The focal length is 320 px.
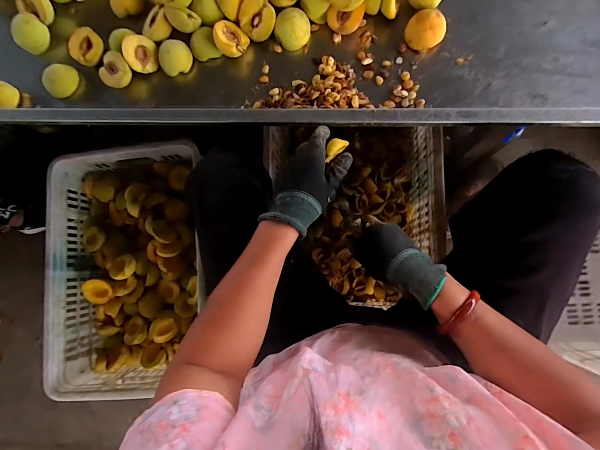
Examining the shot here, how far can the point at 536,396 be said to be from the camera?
31.1 centimetres

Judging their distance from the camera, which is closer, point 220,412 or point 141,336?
point 220,412

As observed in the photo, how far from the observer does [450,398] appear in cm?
28.1

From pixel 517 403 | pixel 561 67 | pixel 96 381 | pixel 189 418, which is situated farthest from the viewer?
pixel 96 381

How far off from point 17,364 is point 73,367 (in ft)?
1.365

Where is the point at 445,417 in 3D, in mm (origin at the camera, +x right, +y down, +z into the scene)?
(119, 158, 262)

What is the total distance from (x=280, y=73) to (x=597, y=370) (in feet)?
2.754

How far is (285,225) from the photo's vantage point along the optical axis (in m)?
0.381

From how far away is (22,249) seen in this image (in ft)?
3.157

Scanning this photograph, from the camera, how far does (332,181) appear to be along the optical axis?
0.416m

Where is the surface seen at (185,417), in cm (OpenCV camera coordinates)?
(-9.0, 15.0, 25.1)

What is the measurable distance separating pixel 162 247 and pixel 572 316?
3.226ft

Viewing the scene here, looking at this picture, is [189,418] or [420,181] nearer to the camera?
[189,418]

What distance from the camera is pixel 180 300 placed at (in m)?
0.727

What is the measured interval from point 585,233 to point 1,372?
54.53 inches

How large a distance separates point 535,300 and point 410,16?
1.492ft

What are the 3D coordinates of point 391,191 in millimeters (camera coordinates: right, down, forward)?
(229, -84, 799)

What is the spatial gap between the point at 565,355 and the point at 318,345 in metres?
0.676

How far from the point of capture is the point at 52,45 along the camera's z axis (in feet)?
1.945

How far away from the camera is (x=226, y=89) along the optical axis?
548mm

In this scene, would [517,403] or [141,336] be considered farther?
[141,336]

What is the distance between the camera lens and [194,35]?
1.766ft

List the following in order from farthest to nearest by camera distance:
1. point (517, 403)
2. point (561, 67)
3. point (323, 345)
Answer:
point (561, 67)
point (323, 345)
point (517, 403)
